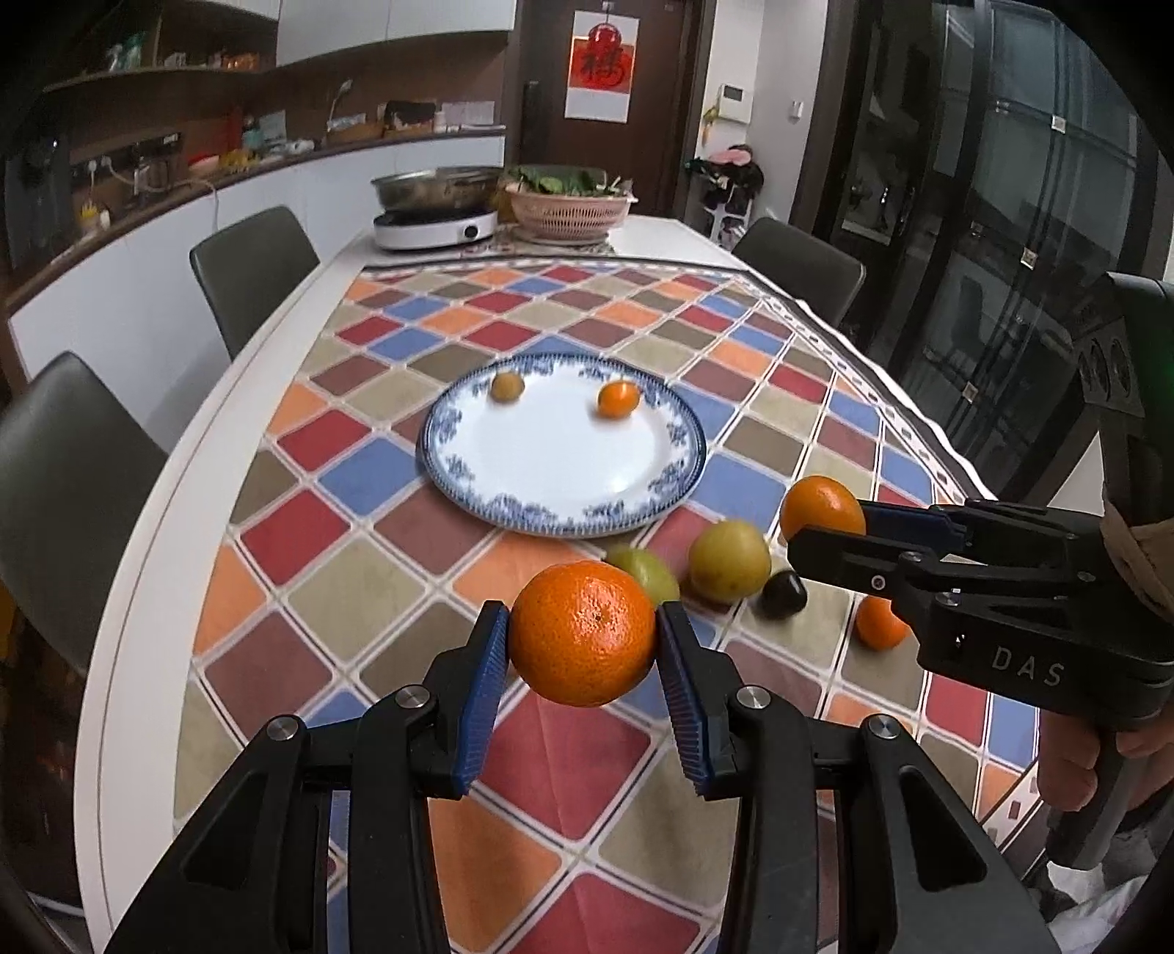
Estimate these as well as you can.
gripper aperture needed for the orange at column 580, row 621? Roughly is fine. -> 4 centimetres
